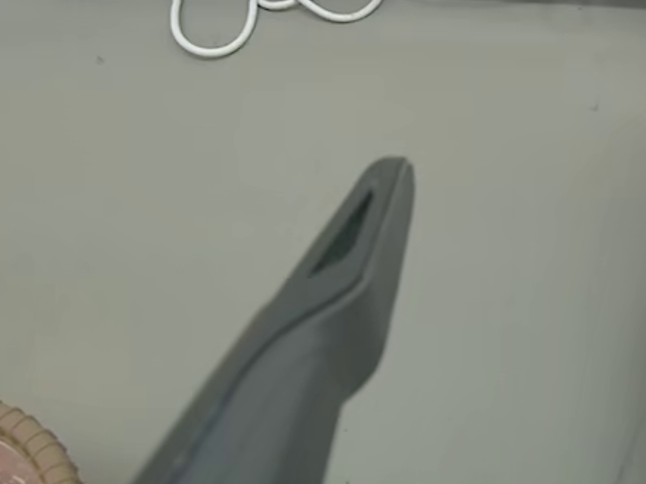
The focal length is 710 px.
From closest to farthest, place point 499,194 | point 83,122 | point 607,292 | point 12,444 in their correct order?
1. point 12,444
2. point 607,292
3. point 499,194
4. point 83,122

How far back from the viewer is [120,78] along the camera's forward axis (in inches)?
26.00

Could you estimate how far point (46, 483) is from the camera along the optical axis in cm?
28.6

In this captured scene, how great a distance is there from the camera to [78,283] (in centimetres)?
53.8

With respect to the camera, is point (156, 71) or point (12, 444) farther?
point (156, 71)

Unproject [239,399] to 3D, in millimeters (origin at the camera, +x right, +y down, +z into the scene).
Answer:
(-7, 15, 77)

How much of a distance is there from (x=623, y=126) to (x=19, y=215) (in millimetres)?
447

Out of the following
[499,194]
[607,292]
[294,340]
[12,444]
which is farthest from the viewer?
[499,194]

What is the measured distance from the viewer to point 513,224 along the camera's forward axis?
0.496 m

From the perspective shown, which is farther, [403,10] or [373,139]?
[403,10]

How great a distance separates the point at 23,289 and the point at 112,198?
0.267ft

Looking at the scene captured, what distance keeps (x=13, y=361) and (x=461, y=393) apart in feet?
0.892

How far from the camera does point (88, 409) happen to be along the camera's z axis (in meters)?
0.481

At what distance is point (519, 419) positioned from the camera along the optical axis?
1.366 feet

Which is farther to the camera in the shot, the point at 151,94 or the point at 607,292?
the point at 151,94

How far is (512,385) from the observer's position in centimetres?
42.8

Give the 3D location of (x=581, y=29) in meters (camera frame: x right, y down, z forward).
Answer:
(0.227, -0.193, 0.603)

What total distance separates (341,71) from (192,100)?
4.73 inches

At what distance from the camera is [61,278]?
544 millimetres

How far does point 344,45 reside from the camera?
64.2cm

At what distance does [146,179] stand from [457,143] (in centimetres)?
22.9

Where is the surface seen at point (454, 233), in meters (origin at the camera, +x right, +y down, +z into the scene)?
(0.089, -0.005, 0.502)

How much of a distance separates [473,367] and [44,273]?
293 mm
